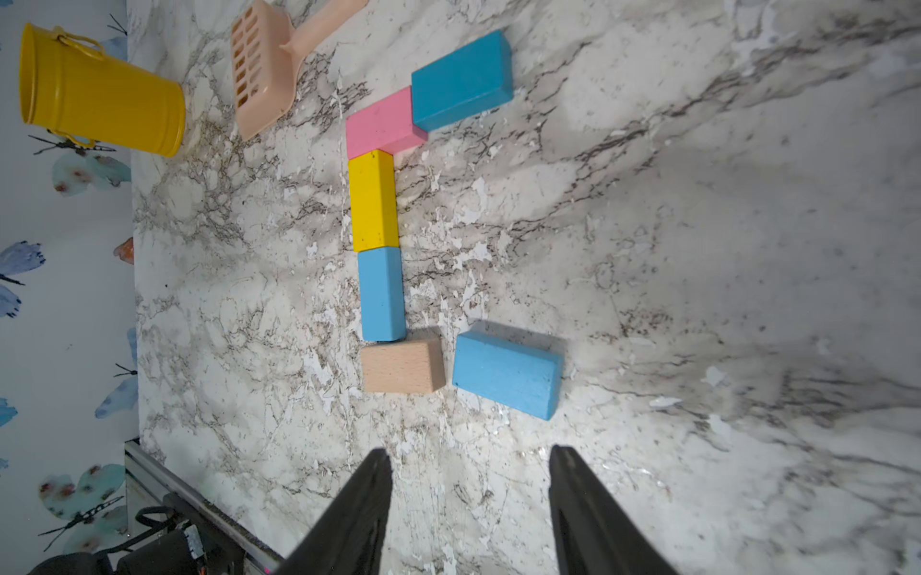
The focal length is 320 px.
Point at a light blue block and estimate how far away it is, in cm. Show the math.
Position in the image: (382, 293)
Opposite edges: (360, 296), (403, 293)
Span in pixels = sqrt((403 - 360)^2 + (296 - 293)^2) = 43 px
Real span ≈ 3.0 cm
Depth = focal length * real span / span in pixels = 320 * 3.0 / 43 = 22.3 cm
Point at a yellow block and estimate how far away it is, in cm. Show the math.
Position in the image: (374, 198)
Opposite edges: (370, 152), (376, 248)
Span in pixels = sqrt((376 - 370)^2 + (248 - 152)^2) = 96 px
Real span ≈ 6.0 cm
Depth = focal length * real span / span in pixels = 320 * 6.0 / 96 = 20.0 cm
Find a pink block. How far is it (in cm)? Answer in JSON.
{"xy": [382, 127], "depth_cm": 20.9}
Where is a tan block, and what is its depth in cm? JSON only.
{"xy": [402, 365], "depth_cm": 20.5}
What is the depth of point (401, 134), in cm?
20.1
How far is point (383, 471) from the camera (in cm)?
9.0
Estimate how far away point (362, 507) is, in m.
0.074
